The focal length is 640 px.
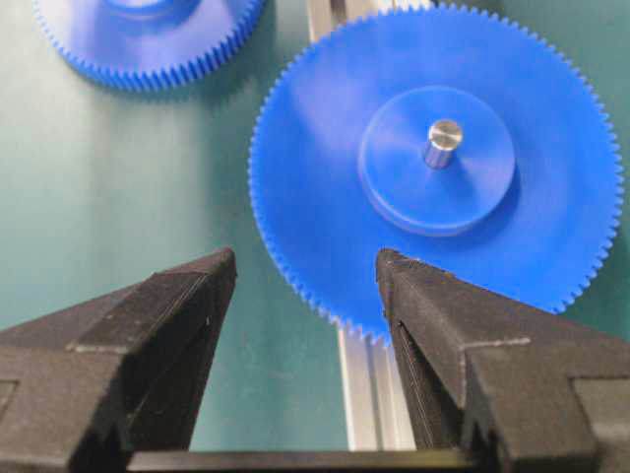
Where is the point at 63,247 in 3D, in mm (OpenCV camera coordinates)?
(-121, 1, 314)

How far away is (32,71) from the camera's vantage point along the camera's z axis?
34.2cm

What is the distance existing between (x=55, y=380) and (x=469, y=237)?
20.1 centimetres

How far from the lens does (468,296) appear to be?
0.112 metres

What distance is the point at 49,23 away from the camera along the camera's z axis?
0.340 meters

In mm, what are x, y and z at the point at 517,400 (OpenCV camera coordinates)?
(25, 19, 79)

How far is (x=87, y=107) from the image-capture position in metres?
0.335

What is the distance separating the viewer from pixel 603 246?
25.3cm

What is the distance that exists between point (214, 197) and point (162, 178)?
0.028 m

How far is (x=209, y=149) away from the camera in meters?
0.327

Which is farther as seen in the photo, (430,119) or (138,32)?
(138,32)

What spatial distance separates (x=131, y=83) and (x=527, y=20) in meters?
0.212

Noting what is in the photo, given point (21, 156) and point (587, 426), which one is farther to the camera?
point (21, 156)

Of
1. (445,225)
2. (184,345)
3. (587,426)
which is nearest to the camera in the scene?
(587,426)

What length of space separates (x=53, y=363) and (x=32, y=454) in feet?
0.037

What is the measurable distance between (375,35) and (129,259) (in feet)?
0.511

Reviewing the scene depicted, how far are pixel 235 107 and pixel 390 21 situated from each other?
9.4cm

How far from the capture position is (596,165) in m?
0.262

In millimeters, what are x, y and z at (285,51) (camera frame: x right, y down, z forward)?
(-13, -103, 341)

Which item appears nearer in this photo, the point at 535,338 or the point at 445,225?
the point at 535,338

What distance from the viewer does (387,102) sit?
26.1 cm

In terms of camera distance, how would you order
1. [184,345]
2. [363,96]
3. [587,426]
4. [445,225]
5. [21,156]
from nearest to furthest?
[587,426], [184,345], [445,225], [363,96], [21,156]

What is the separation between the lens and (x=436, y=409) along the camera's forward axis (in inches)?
4.69
